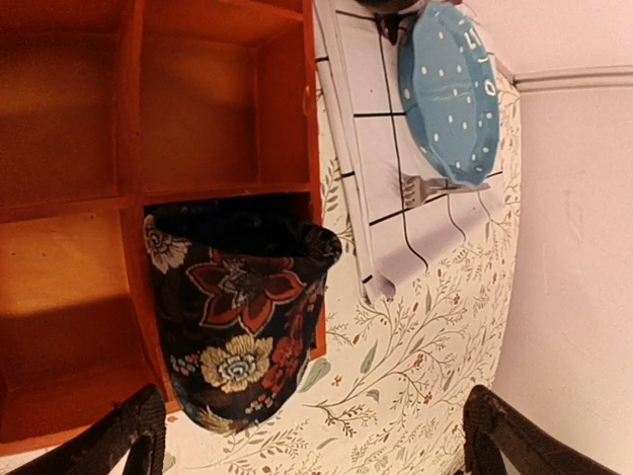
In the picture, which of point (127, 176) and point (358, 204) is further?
point (358, 204)

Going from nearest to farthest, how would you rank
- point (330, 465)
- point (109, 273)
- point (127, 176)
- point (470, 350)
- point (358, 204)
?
1. point (127, 176)
2. point (109, 273)
3. point (358, 204)
4. point (330, 465)
5. point (470, 350)

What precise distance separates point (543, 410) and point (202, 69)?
30.02 inches

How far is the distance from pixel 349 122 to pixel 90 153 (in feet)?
0.56

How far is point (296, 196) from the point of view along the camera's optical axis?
0.17m

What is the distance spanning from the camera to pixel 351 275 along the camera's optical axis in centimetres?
26.2

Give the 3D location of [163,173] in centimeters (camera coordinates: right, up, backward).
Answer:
(-7.6, 3.2, -15.9)

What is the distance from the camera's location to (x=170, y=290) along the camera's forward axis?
0.10 m

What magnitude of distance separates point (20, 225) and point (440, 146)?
12.75 inches

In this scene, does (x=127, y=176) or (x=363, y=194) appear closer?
(x=127, y=176)

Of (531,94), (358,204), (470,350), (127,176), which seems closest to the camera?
(127,176)

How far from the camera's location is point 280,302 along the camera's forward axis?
0.10 meters

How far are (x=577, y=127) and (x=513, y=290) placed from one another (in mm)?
328

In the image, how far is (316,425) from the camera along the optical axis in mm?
257

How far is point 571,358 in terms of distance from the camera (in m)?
0.49

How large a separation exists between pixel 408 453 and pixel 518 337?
350 mm

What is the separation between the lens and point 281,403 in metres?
0.13

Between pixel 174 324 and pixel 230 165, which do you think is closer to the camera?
pixel 174 324

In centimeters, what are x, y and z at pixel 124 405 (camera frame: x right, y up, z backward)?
(-5.2, -4.6, -7.6)

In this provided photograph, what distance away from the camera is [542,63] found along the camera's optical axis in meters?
0.45

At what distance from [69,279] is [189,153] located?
0.09 m

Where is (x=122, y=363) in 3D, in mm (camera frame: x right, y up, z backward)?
(-100, -65, -151)

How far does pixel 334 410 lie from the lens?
0.879 ft
